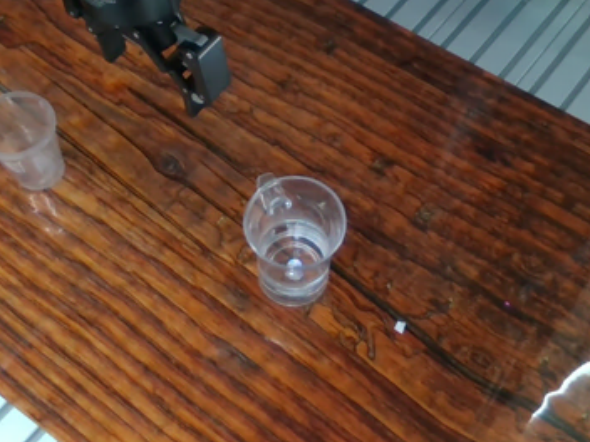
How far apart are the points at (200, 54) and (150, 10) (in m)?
0.045
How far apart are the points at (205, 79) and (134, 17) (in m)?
0.068
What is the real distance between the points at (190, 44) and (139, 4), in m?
0.045
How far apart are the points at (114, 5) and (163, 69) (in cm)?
7.5
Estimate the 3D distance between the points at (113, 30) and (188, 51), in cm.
12.8
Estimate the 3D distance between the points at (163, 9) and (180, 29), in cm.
2.3
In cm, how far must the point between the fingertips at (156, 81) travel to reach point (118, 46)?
4.5
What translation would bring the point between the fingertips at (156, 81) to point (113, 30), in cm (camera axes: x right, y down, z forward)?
-3.3, -4.0, -1.3
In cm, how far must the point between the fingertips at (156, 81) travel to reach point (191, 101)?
5.5
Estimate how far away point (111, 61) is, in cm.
65.5
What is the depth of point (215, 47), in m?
0.551
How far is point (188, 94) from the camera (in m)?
0.591
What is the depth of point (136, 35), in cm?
55.6
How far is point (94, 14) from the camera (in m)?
0.528
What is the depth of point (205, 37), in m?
0.541
